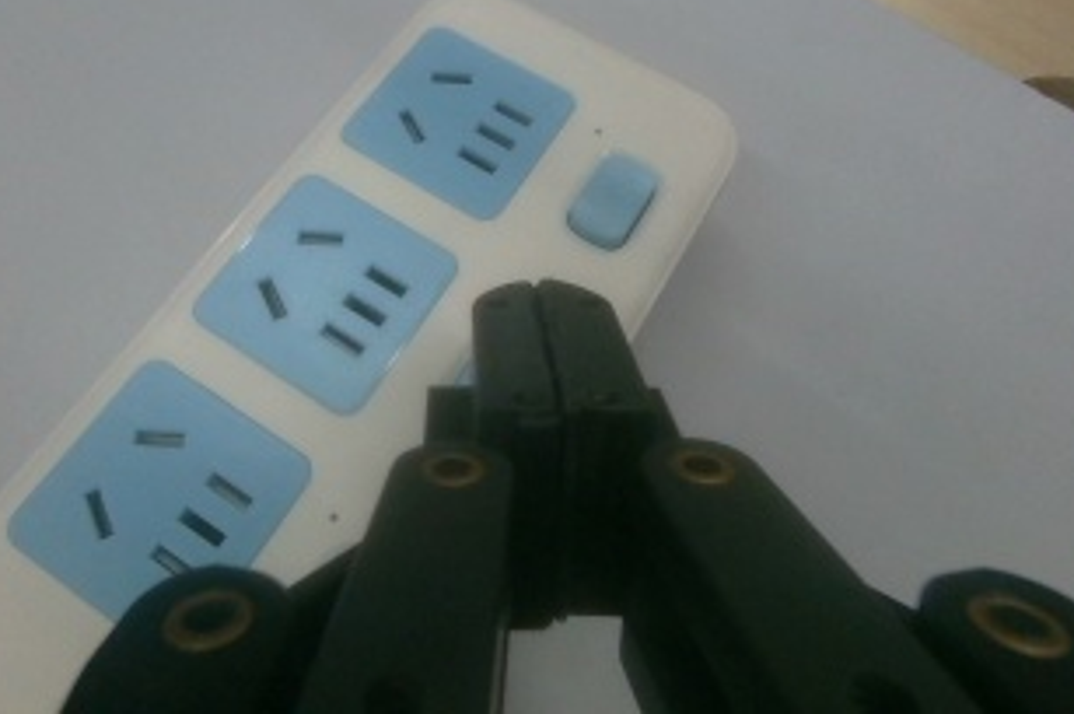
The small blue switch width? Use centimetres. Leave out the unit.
1.2

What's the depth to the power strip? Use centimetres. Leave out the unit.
14.5

